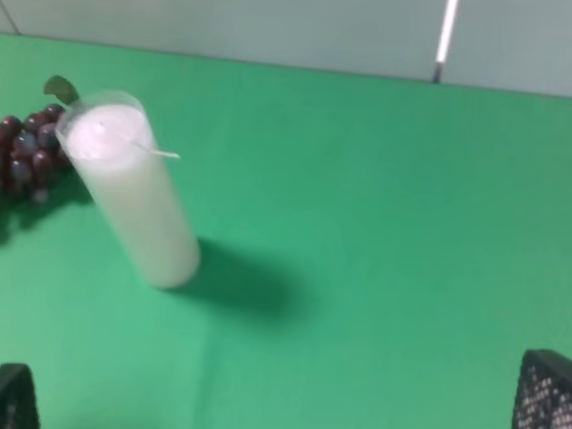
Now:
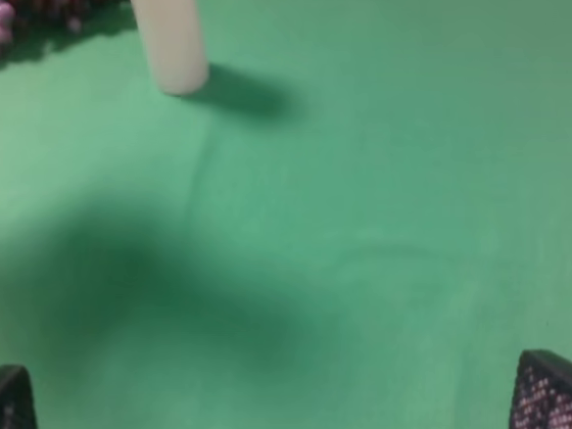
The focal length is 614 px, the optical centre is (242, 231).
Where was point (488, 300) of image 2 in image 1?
out of view
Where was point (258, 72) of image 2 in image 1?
[257, 246]
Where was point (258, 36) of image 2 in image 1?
[252, 193]
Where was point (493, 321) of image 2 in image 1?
out of view
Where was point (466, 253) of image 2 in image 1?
out of view
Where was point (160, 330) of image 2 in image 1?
out of view
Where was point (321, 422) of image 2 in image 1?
out of view
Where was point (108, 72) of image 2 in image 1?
[85, 255]
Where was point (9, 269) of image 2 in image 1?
out of view
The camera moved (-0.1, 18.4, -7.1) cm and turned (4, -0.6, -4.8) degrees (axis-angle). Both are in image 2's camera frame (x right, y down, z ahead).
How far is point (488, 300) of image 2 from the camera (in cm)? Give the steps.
Match in image 1: out of view, so can't triangulate
Depth by eye ≈ 38.3 cm
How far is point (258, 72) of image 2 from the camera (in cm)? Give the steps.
Match in image 1: (257, 246)
Lens distortion: small
Without the rotation = (257, 246) rotated by (-4, 0.6, 4.8) degrees = (260, 290)
Shift in y = 290 − 72 = 218 px
Pixels from centre = 290 − 231 = 59 px
Depth = (focal length × move down − pixels from centre × move ahead) / shift = (614 × 18.4 − 59 × (-7.1)) / 218 = (11297.6 − (-418.9)) / 218 = 11716.5 / 218 = 53.7 cm
